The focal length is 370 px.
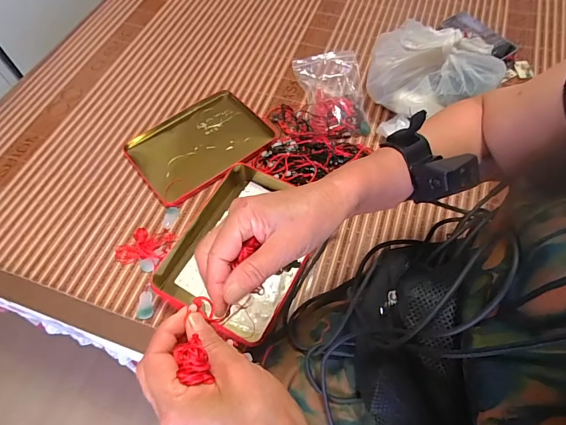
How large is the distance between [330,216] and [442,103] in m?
0.437

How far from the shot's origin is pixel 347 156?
64.0 cm

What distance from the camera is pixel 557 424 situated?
0.207 m

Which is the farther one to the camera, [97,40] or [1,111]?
[97,40]

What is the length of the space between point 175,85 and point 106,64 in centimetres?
18.6

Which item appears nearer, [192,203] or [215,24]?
[192,203]

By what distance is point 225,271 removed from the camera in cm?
27.7

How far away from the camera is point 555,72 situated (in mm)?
316

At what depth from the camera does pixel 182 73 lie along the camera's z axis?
0.800 metres

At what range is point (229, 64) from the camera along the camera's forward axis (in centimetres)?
79.9

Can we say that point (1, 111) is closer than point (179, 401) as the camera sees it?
No

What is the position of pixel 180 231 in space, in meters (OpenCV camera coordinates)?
(-0.166, 0.032, 0.602)

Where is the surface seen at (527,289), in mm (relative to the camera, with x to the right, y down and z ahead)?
(164, 52, 248)

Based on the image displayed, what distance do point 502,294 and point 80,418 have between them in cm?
106.9

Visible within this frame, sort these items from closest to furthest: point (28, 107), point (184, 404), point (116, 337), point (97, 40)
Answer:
point (184, 404)
point (116, 337)
point (28, 107)
point (97, 40)

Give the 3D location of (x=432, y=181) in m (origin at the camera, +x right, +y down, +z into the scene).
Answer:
(0.126, -0.026, 0.311)

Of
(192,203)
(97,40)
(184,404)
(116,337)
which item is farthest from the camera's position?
(97,40)

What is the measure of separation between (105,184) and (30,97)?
280 mm

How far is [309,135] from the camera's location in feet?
2.218

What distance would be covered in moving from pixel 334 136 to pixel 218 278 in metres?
0.469

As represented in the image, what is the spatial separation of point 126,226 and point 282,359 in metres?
0.349

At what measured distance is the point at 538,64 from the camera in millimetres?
752

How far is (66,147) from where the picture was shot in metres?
0.708
